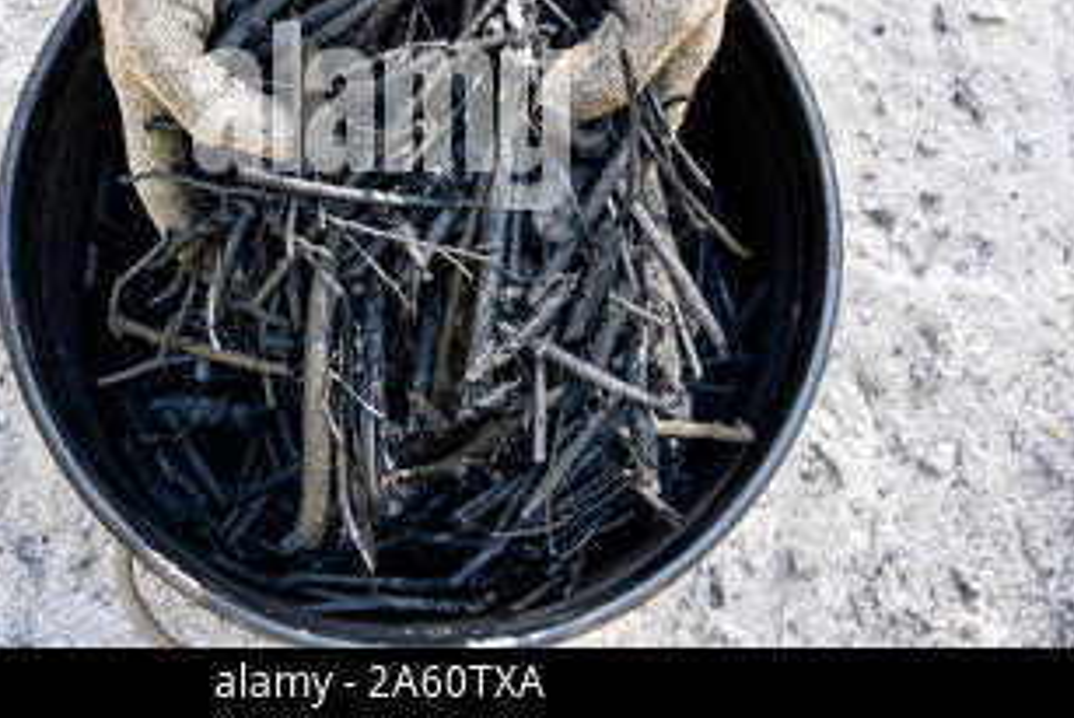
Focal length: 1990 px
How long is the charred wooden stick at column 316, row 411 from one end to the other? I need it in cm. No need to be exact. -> 11
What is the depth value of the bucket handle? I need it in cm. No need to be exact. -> 95
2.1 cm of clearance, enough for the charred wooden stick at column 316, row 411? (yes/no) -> Yes
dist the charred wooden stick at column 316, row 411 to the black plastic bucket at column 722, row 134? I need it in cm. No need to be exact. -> 26
